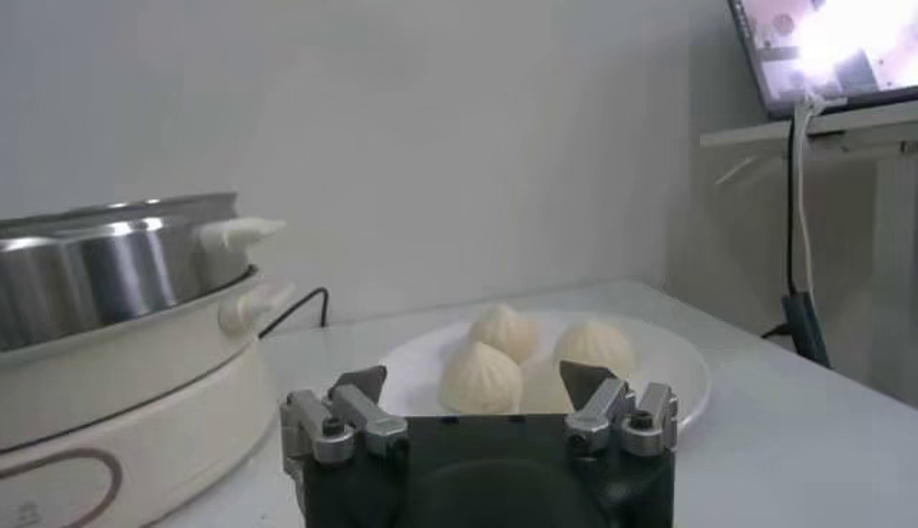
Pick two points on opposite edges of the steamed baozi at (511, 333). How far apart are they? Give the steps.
Physical size: about 6.6 cm
Edges: (480, 318), (535, 345)
Size in pixels = sqrt((535 - 480)^2 + (345 - 318)^2) = 61 px
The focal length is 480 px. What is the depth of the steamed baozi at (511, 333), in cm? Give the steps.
Depth = focal length * physical size / size in pixels = 480 * 6.6 / 61 = 51.9 cm
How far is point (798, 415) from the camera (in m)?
0.35
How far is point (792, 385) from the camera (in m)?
0.40
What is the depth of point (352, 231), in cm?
72.9
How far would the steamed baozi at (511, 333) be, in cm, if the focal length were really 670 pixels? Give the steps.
Depth = focal length * physical size / size in pixels = 670 * 6.6 / 61 = 72.5 cm
